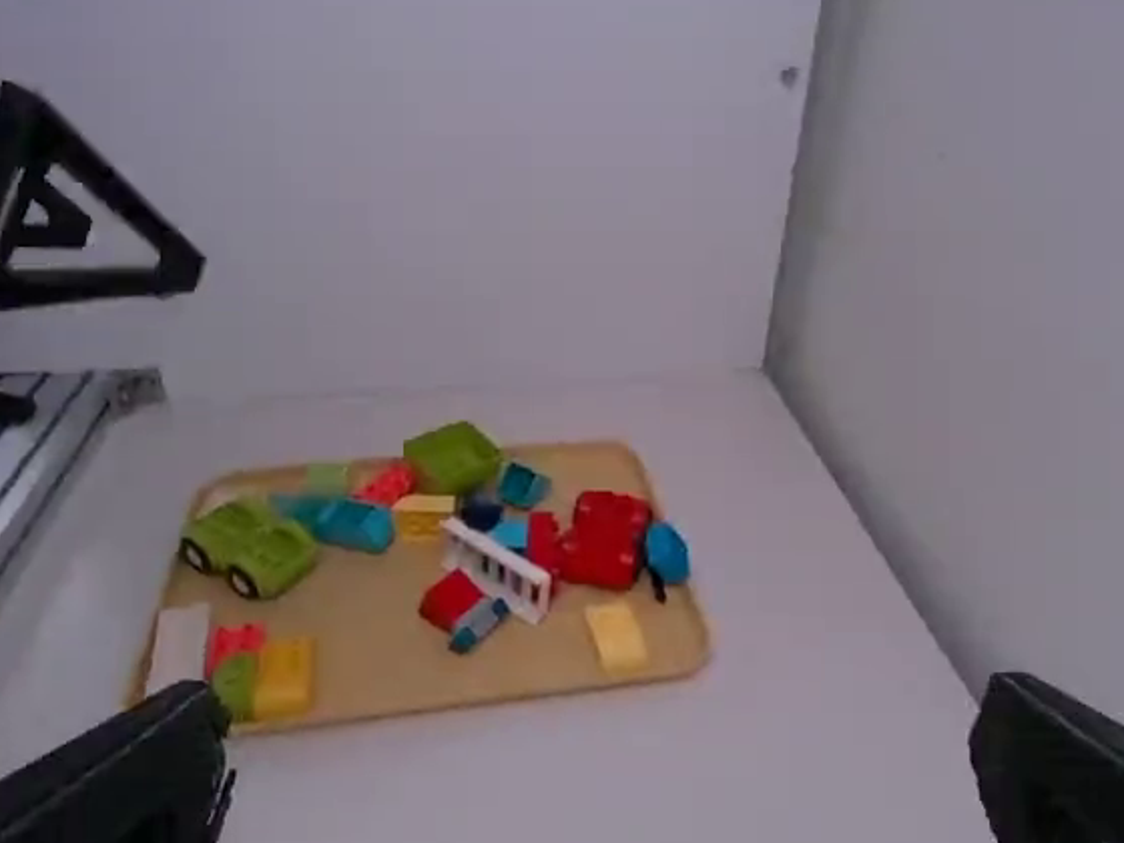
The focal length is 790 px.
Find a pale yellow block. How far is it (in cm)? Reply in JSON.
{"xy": [420, 512], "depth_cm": 61.7}
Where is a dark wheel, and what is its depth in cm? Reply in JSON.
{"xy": [241, 583], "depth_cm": 56.9}
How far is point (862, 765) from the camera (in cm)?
48.4
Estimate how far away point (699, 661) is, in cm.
53.8
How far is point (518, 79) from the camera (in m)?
0.677
